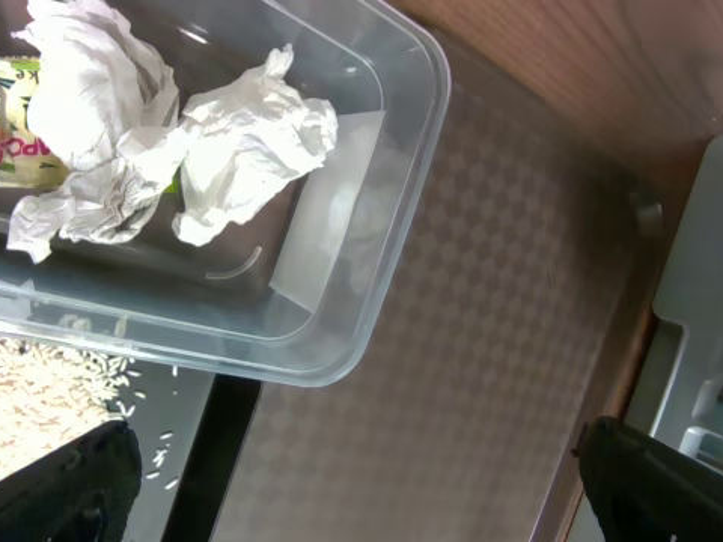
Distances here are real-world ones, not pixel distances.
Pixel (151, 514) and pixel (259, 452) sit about 61 mm from each other.
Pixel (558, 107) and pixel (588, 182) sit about 62 mm from each other.
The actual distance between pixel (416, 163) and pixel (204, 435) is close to 179 mm.
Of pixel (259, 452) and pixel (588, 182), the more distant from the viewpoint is pixel (588, 182).
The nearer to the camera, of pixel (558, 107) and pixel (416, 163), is pixel (416, 163).
